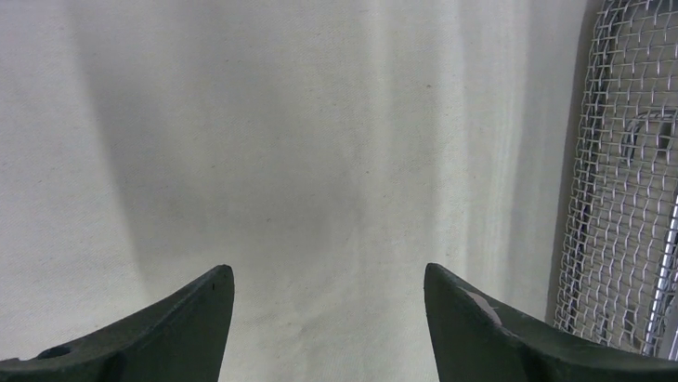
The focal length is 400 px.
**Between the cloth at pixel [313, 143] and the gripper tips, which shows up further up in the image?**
the cloth at pixel [313, 143]

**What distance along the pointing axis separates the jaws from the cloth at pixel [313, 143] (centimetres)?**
4.7 centimetres

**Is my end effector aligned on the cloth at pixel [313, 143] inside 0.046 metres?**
yes

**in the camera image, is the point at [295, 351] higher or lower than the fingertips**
lower

